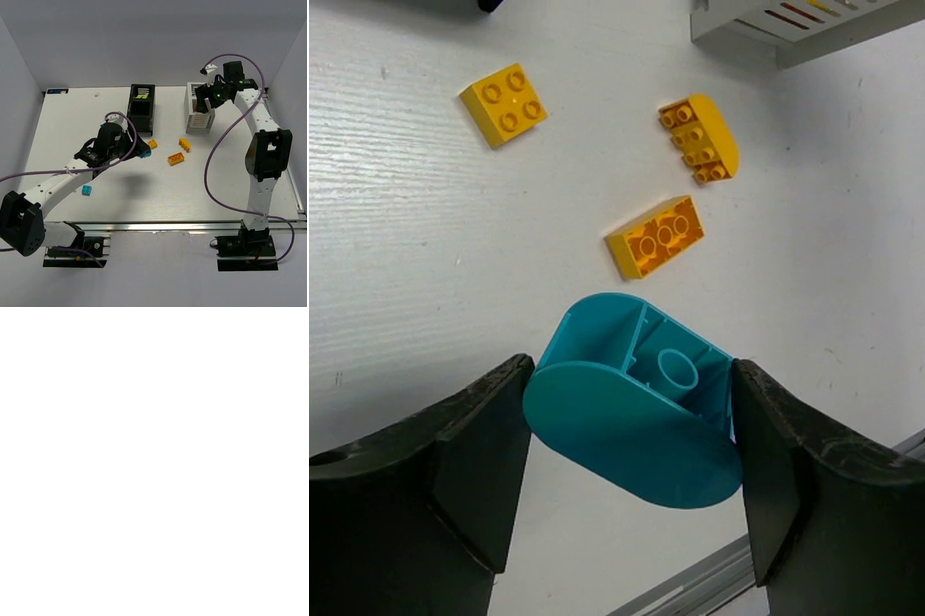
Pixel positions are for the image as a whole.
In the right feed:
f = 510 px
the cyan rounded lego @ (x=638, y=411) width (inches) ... 2.3
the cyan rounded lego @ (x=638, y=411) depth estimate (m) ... 0.124
